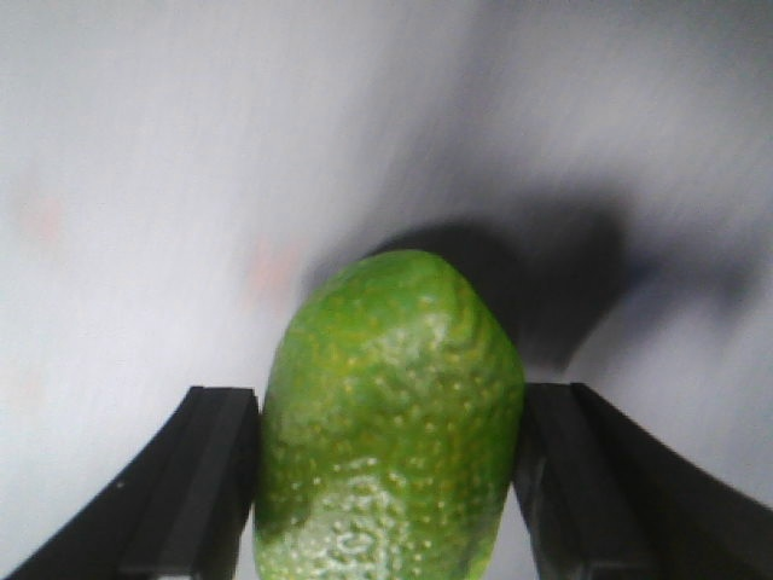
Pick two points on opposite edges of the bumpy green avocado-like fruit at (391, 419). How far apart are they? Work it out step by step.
Real size ≈ 4.8 cm
Endpoints: (264, 409), (516, 429)
Apparent size = √((516 − 264)² + (429 − 409)²) = 253 px
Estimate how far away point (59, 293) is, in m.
0.141
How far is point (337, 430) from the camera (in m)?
0.100
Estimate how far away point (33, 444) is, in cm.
16.0
